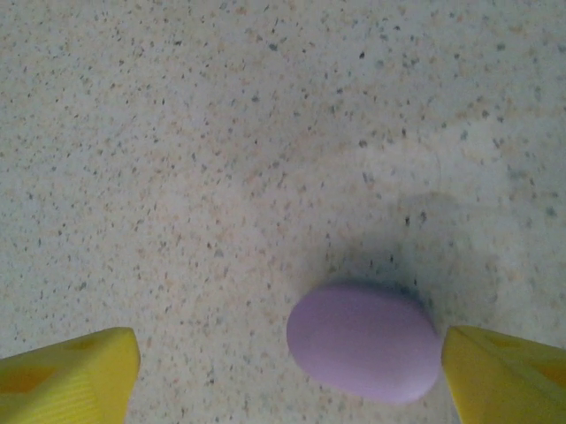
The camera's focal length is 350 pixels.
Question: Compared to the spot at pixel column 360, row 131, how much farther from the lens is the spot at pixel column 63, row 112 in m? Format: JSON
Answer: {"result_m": 0.064}

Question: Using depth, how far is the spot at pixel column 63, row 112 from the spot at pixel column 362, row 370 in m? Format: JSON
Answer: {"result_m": 0.230}

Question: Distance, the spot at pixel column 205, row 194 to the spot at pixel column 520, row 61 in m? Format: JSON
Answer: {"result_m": 0.151}

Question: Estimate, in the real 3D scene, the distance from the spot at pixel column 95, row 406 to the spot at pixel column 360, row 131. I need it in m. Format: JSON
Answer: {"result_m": 0.136}

